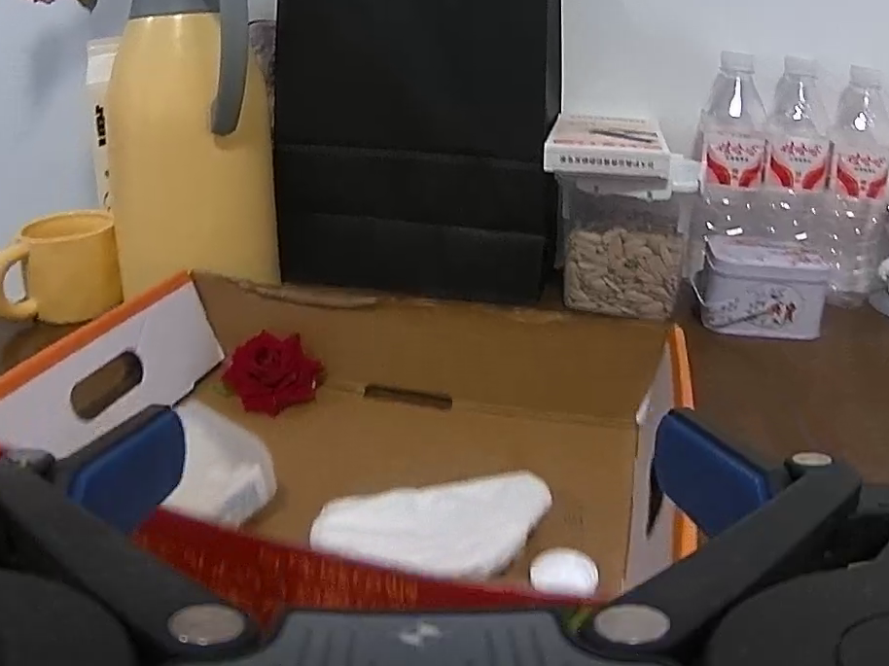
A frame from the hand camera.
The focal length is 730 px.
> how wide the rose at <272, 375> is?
2.0 in
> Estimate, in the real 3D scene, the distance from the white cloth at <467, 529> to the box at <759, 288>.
13.9 in
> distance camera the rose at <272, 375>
17.4 in
